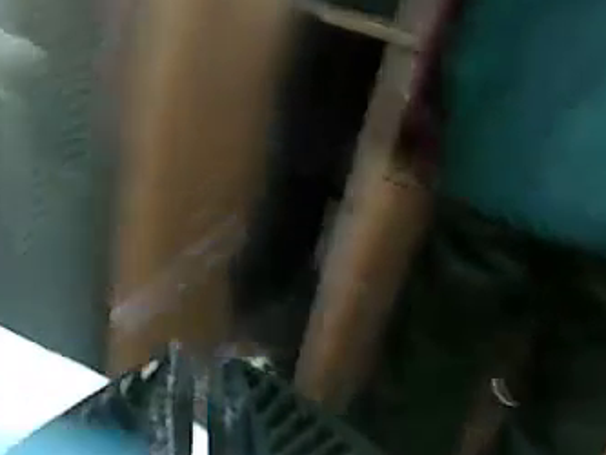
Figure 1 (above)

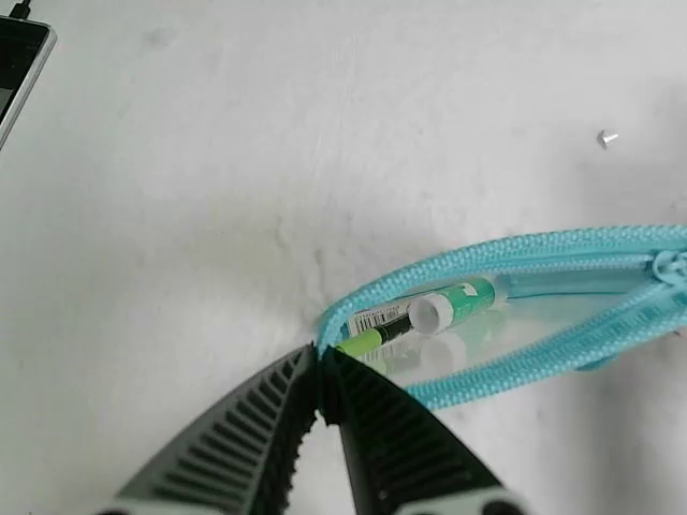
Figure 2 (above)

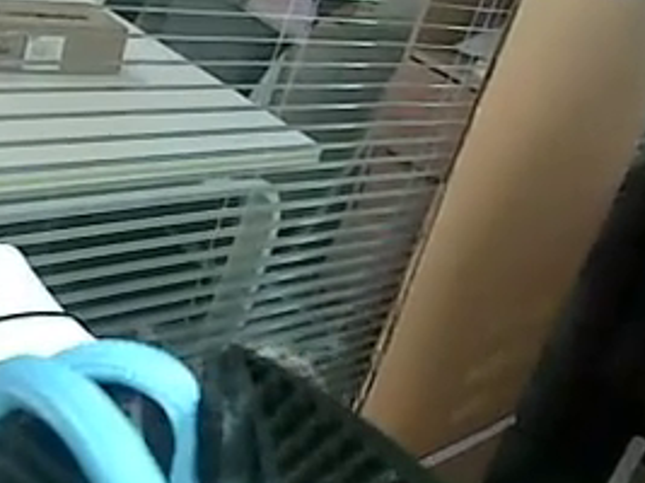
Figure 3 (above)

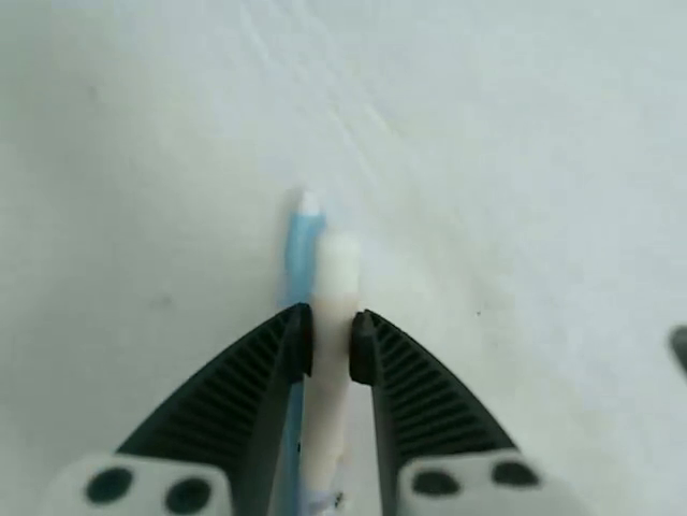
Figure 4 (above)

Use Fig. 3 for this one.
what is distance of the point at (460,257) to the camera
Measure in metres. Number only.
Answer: 1.39
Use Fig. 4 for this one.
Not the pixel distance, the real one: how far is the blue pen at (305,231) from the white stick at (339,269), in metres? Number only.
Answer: 0.02
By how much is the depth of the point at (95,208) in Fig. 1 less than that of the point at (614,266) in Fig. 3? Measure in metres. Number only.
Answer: 0.45
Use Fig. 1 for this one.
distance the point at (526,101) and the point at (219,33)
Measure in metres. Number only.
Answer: 0.68
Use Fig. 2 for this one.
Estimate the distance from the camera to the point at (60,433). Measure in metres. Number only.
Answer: 0.31
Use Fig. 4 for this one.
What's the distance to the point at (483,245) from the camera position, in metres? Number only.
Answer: 0.15
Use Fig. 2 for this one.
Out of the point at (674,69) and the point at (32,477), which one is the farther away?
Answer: point at (674,69)
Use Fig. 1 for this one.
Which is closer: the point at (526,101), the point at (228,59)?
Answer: point at (526,101)
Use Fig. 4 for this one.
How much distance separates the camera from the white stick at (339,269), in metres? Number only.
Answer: 0.14
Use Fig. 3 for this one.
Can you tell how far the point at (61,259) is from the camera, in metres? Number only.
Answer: 1.00
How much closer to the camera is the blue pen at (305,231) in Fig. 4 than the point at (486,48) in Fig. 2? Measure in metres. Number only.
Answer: 0.21
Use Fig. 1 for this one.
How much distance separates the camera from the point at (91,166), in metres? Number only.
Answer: 1.29
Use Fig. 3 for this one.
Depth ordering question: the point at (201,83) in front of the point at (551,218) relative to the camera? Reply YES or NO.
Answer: YES
